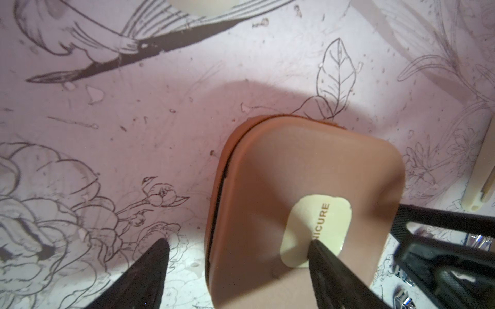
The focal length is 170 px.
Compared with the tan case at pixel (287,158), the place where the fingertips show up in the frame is lower.
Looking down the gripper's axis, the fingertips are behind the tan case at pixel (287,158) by 0.7 cm.
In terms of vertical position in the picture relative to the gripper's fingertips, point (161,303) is further down.
